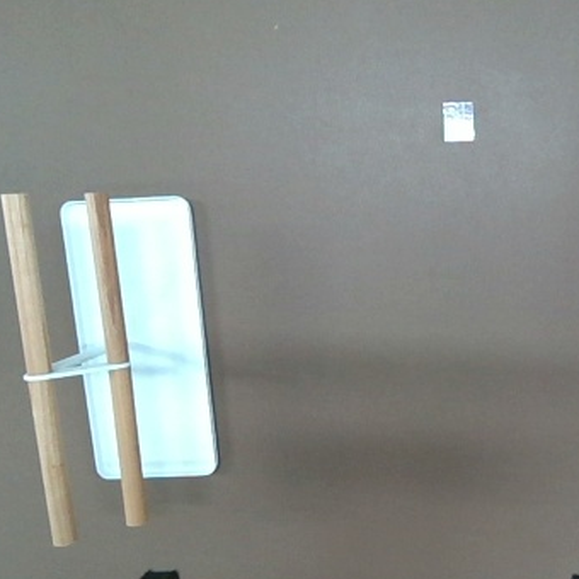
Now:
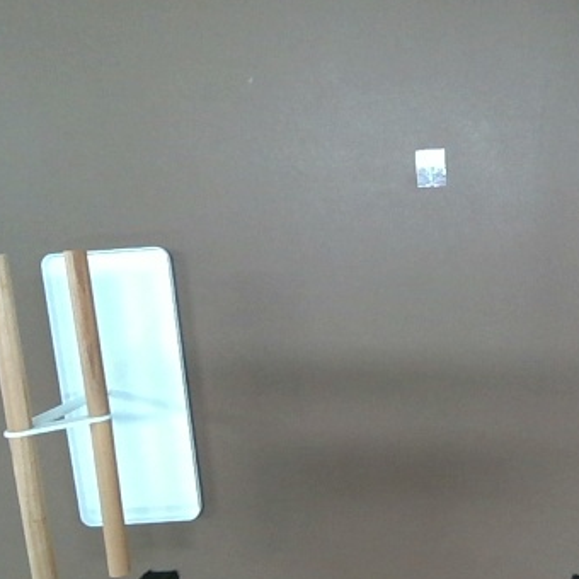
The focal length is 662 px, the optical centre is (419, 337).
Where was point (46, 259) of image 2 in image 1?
[66, 206]
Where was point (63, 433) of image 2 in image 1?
[81, 379]
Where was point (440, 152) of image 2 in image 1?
[468, 105]
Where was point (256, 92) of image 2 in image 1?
[281, 39]
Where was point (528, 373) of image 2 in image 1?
[552, 336]
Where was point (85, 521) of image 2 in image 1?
[102, 474]
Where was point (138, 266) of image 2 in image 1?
[159, 214]
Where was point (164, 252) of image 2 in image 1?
[184, 202]
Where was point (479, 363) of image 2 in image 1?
[502, 324]
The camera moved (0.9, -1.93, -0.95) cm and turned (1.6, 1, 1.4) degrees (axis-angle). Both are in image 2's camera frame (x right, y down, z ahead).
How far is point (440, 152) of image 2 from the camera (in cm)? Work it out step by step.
Same point in image 1: (468, 105)
Lens distortion: small
Corrected for the turn = (468, 105) rotated by (-1.6, -1, -1.4) degrees = (451, 125)
Shift in y = 125 - 152 = -27 px
Pixels from centre = 125 - 337 = -212 px
Depth = (focal length · move down - pixels from centre · move ahead) / shift = (662 · (-1.93) - (-212) · (-0.95)) / (-27) = (-1277.66 - 201.4) / (-27) = -1479.06 / (-27) = 54.8 cm
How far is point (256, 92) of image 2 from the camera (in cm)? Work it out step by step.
Same point in image 1: (281, 39)
Lens distortion: small
Corrected for the turn = (281, 39) rotated by (-1.6, -1, -1.4) degrees = (264, 63)
Shift in y = 63 - 92 = -29 px
Pixels from centre = 63 - 337 = -274 px
Depth = (focal length · move down - pixels from centre · move ahead) / shift = (662 · (-1.93) - (-274) · (-0.95)) / (-29) = (-1277.66 - 260.3) / (-29) = -1537.96 / (-29) = 53.0 cm
